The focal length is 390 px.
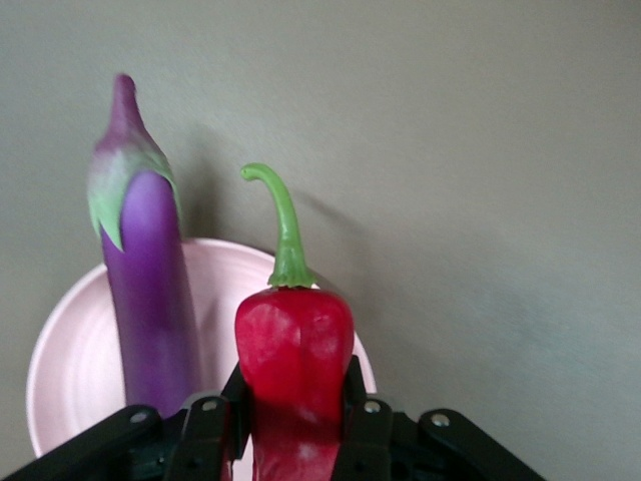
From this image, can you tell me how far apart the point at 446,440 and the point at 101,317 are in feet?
0.670

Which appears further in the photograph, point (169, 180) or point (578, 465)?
point (578, 465)

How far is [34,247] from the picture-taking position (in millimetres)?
235

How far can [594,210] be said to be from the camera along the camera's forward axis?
22.9 cm

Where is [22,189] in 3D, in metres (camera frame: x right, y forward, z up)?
(-0.182, 0.233, 0.033)

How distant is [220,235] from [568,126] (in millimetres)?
215

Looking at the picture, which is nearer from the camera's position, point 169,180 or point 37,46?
point 169,180

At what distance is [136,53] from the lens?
0.738ft

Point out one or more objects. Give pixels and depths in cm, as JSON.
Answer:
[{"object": "eggplant", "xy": [151, 301], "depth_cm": 17.8}, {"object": "chili", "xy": [292, 371], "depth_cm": 12.4}]

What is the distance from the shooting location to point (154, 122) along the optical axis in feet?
0.748

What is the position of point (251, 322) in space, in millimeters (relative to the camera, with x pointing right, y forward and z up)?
(-24, 128, -26)

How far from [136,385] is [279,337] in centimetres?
10.9

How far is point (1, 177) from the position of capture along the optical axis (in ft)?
0.762

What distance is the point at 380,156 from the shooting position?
8.99 inches

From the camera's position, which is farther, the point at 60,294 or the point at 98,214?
the point at 60,294

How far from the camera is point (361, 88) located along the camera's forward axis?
225 millimetres

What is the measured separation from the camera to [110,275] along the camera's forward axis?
0.582 feet

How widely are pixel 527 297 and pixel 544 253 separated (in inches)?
1.12
